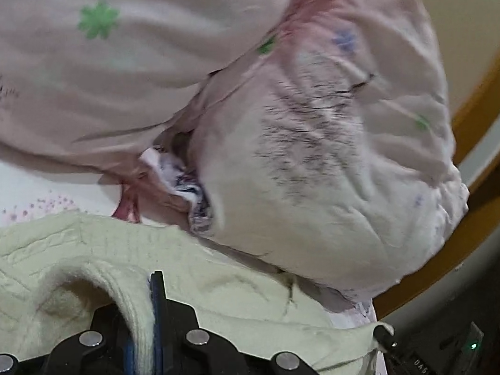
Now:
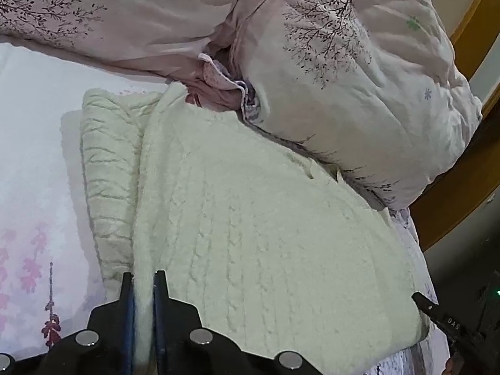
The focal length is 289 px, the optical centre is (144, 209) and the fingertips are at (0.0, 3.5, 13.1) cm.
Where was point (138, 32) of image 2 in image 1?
[59, 127]
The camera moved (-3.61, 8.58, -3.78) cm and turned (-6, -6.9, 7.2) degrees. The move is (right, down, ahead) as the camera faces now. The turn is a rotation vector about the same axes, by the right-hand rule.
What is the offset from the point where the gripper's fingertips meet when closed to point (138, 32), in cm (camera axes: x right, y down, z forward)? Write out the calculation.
Match in image 1: (59, 127)
Lens distortion: too large to triangulate
Estimated depth ≈ 21.8 cm
Right of the camera ≈ -0.5 cm
Down from the camera ≈ -15.4 cm
From the fingertips = (right, down, depth) − fingertips = (-0.5, -15.4, 21.8) − (0.0, 3.5, 13.1) = (-0.5, -18.9, 8.7) cm
If I closed now, would that point be between the fingertips? no
